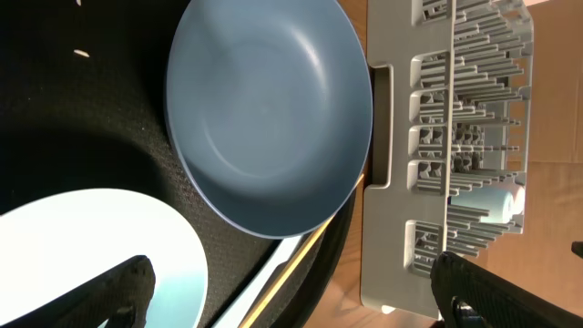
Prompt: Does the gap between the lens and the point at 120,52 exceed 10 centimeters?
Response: Yes

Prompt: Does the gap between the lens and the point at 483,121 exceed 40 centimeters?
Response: Yes

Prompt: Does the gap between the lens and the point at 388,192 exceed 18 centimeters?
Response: Yes

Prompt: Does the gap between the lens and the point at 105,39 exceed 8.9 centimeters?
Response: Yes

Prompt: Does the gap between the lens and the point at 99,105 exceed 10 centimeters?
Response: Yes

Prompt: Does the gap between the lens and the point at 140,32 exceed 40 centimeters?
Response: No

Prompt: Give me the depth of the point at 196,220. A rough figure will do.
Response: ~22 centimeters

